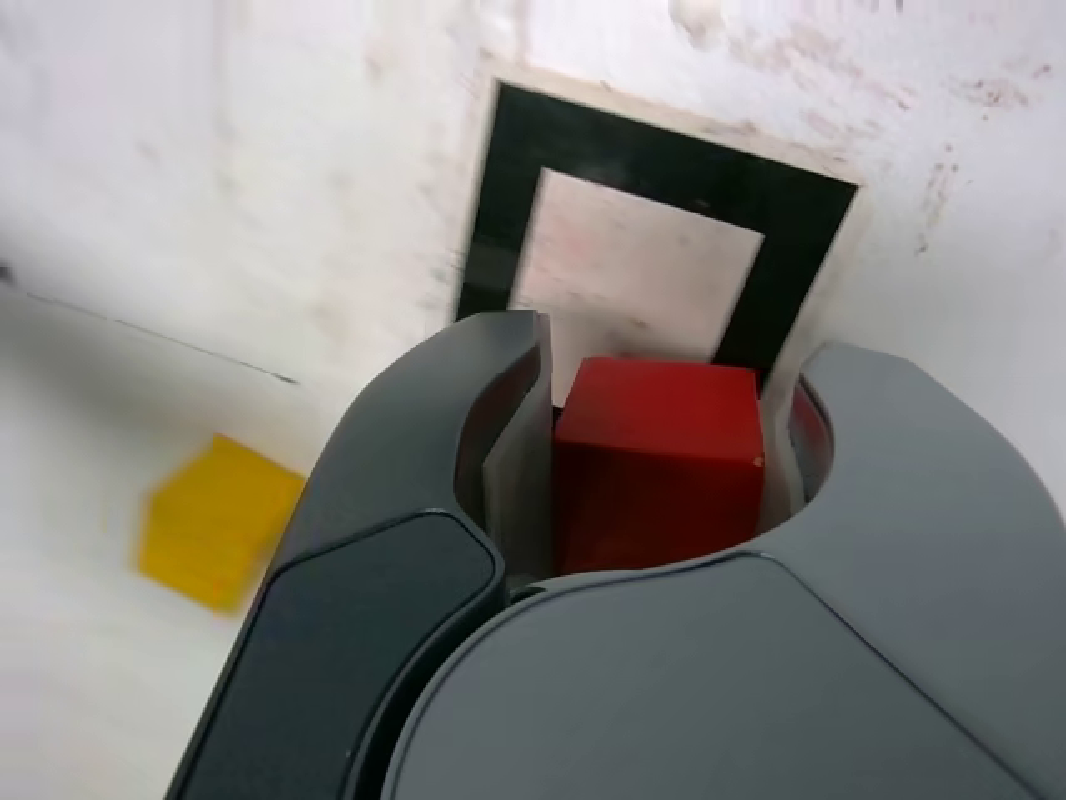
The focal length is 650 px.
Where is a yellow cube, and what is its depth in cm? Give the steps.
Position in the image: (212, 520)
Edges: (176, 591), (249, 449)
Size in pixels = √((249 - 176)² + (591 - 449)²) = 160 px
Actual size ≈ 5.5 cm
Depth = focal length · actual size / size in pixels = 650 · 5.5 / 160 = 22.3 cm
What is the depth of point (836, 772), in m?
0.049
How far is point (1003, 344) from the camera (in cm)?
17.4
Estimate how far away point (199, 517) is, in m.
0.222
